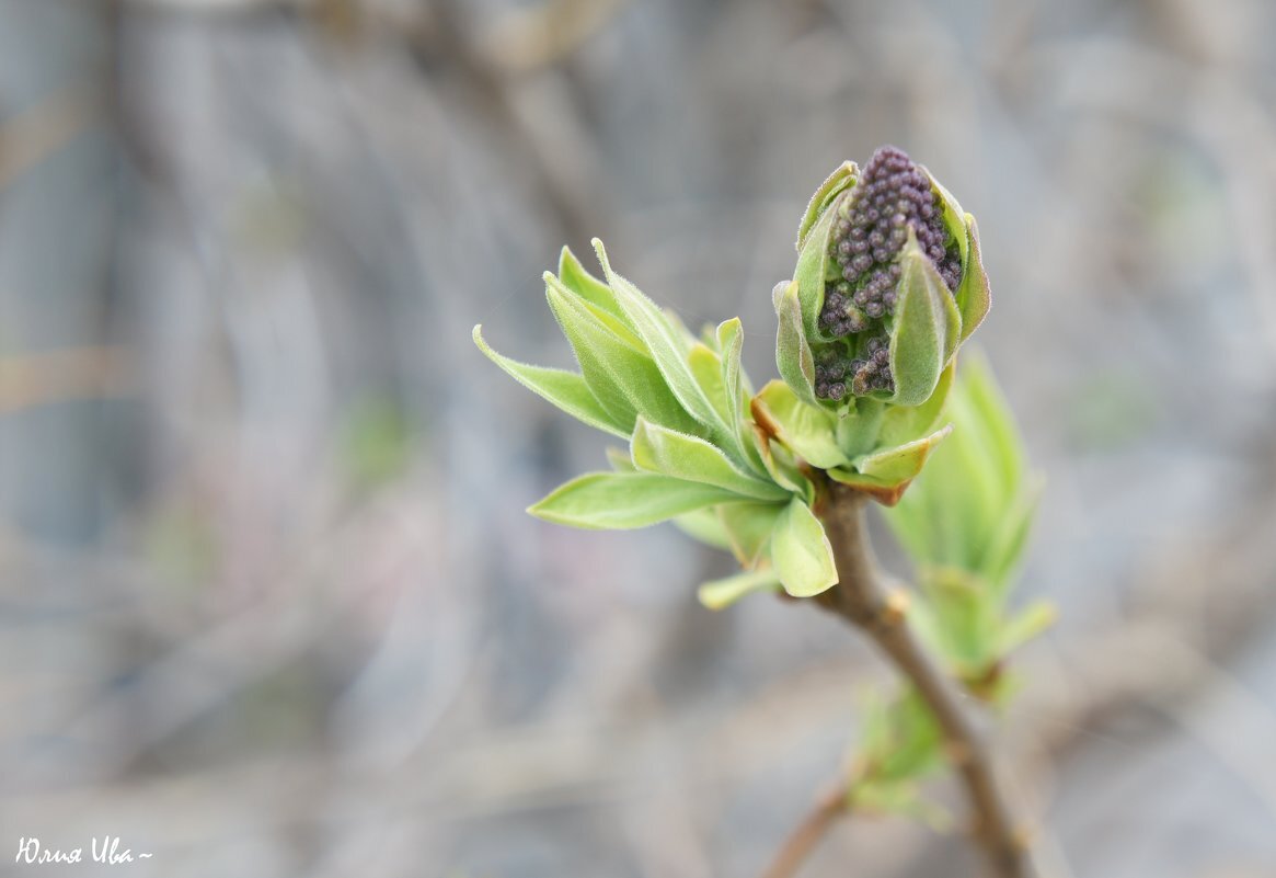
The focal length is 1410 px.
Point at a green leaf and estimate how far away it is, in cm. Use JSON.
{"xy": [624, 500], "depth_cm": 11.5}
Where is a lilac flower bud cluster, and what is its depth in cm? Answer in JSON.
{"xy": [876, 270], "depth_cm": 10.3}
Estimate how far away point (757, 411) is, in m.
0.112
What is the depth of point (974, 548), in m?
0.152
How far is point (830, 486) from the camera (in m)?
0.115
